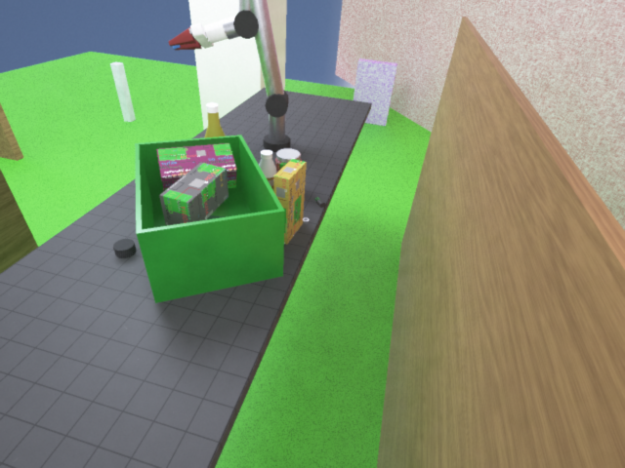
Depth-wise, the spot at [155, 203] exceeds the cap at pixel [124, 248] by 0.184m.
The camera is separated from the spot at [533, 371] by 0.338m.
Measured from the camera, the box at pixel [291, 195] is 0.823m away.
From where the picture was taken, the spot at [253, 115] is about 1.587m away.
The distance from the camera to the spot at [275, 245] comes out to 0.742m.
distance from the cap at pixel [124, 248] to the spot at [213, 111] is roughly 0.417m
The depth at the spot at [213, 111] is 0.969m.
